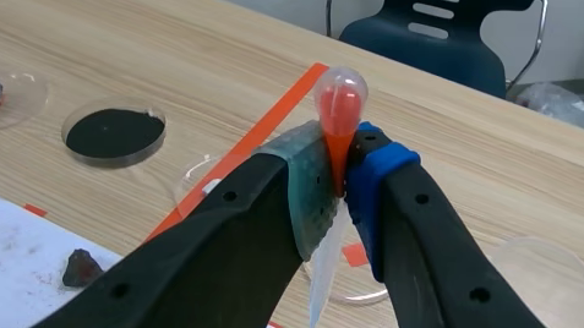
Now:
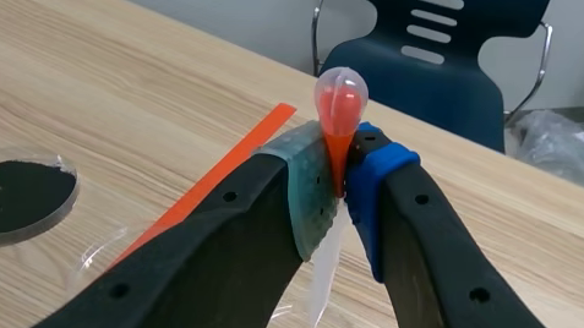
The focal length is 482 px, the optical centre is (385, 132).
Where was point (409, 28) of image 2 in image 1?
[415, 6]
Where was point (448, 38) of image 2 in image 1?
[451, 14]
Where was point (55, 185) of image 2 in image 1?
[147, 126]
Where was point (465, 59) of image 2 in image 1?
[468, 33]
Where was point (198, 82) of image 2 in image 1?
[246, 48]
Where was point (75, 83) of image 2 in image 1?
[146, 50]
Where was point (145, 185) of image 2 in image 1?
[216, 125]
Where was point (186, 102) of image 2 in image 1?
[238, 63]
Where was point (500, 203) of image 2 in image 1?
[503, 138]
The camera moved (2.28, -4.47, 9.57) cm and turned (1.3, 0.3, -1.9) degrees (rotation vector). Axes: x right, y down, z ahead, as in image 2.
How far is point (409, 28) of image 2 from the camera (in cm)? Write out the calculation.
Same point in image 1: (415, 6)
Lens distortion: small
Without the rotation = (415, 6) rotated by (-1.3, -0.3, 1.9) degrees = (416, 19)
Shift in y = 19 − 28 = -9 px, too small to triangulate
Depth ≈ 114.5 cm
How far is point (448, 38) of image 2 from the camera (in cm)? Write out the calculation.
Same point in image 1: (451, 14)
Lens distortion: small
Without the rotation = (451, 14) rotated by (-1.3, -0.3, 1.9) degrees = (452, 28)
Shift in y = 28 − 38 = -10 px
Pixels from centre = 28 − 132 = -104 px
Depth = (focal length × move down − pixels from centre × move ahead) / shift = (482 × (-4.47) − (-104) × 9.57) / (-10) = (-2154.54 − (-995.28)) / (-10) = -1159.26 / (-10) = 115.9 cm
